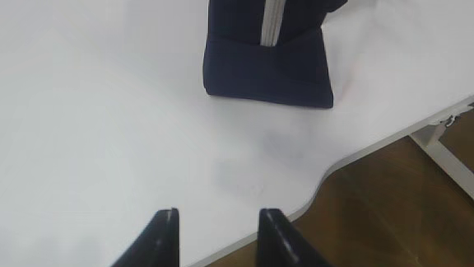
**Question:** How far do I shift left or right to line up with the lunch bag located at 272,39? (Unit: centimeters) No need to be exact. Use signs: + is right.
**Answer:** +5

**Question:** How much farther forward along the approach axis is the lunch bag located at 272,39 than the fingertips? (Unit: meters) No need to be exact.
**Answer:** 0.26

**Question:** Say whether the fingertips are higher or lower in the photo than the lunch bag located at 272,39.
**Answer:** lower

